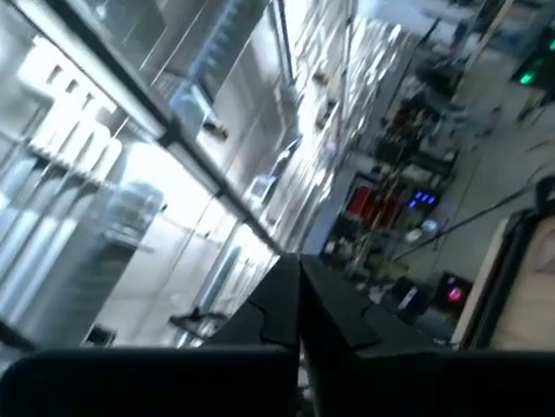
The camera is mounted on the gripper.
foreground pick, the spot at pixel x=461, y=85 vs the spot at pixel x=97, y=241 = The spot at pixel x=97, y=241.
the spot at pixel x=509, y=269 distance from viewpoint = 0.7 meters.
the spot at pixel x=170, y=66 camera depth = 2.8 meters.
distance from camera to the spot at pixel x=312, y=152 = 4.6 meters.
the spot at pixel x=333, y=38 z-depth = 4.6 meters.
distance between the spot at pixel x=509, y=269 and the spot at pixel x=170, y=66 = 2.6 meters.
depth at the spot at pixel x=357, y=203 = 4.5 meters.
